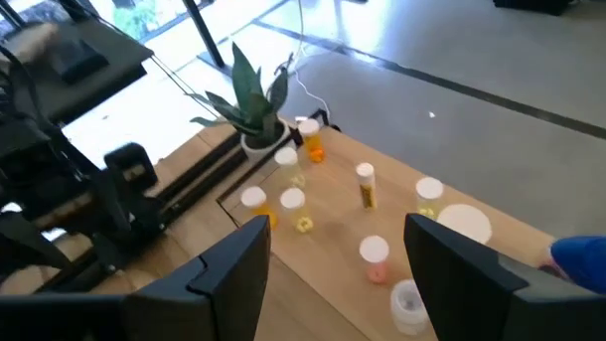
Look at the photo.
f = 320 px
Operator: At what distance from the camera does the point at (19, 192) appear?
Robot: About 297 mm from the camera.
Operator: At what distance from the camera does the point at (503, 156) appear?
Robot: About 1537 mm from the camera.
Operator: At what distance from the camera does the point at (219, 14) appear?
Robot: About 3427 mm from the camera.
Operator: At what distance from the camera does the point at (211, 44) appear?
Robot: About 2566 mm from the camera.
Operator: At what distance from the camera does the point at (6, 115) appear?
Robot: About 300 mm from the camera.
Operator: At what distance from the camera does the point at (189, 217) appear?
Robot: About 640 mm from the camera.
